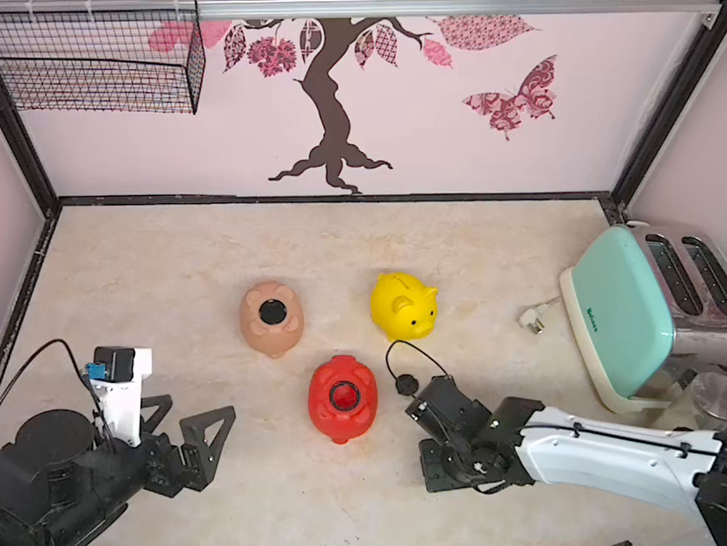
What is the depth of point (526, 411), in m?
0.634
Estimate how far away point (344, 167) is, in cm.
123.1
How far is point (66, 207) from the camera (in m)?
1.242
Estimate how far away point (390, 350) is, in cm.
77.6
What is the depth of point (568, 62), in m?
1.076
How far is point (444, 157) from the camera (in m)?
1.228
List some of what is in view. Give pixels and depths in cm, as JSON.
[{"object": "black plug", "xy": [272, 311], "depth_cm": 95.1}, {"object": "black wire basket", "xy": [135, 65], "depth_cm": 82.7}, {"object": "mint green toaster", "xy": [653, 310], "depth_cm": 85.1}]
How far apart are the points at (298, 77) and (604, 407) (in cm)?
74.7
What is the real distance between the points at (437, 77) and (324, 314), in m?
0.469
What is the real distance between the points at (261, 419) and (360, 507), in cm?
19.6
